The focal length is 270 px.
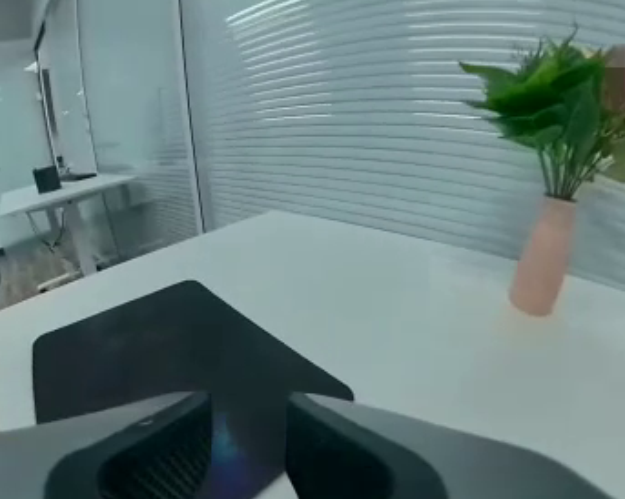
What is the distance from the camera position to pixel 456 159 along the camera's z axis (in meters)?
0.48

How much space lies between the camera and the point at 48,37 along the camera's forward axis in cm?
151.6

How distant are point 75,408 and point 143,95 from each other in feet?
3.91

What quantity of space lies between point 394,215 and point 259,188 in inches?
14.80

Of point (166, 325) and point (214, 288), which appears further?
point (214, 288)

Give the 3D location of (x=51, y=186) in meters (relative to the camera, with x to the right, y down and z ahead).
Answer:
(-1.287, -0.337, 0.988)

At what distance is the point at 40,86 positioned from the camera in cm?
222.8

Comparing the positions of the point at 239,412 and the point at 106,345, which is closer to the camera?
the point at 239,412

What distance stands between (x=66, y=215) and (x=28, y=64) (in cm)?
353.1

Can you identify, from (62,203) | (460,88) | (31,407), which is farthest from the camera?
(62,203)

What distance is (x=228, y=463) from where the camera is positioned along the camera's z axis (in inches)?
6.04

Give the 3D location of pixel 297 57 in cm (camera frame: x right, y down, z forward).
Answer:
(-1.7, -43.7, 56.0)

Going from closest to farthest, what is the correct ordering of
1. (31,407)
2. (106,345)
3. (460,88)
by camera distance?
(31,407), (106,345), (460,88)

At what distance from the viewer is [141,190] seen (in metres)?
1.17

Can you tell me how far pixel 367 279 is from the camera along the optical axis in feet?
1.30

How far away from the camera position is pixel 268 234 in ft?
1.82

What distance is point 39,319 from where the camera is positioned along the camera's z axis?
0.25 m

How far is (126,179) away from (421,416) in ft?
4.54

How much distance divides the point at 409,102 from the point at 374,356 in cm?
45.3

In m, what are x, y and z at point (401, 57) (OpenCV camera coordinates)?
(0.178, -0.353, 0.460)

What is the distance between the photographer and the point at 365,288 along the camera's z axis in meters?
0.37

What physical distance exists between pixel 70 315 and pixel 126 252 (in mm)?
1607

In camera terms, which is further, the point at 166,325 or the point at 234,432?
the point at 166,325
